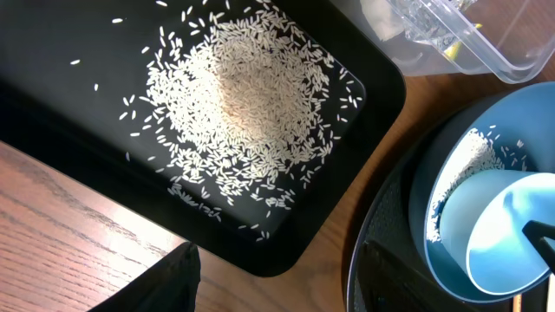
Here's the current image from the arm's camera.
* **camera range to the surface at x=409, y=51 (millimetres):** 232
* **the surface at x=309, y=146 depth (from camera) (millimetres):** 247
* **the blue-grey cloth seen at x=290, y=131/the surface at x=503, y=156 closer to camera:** can't see any blue-grey cloth
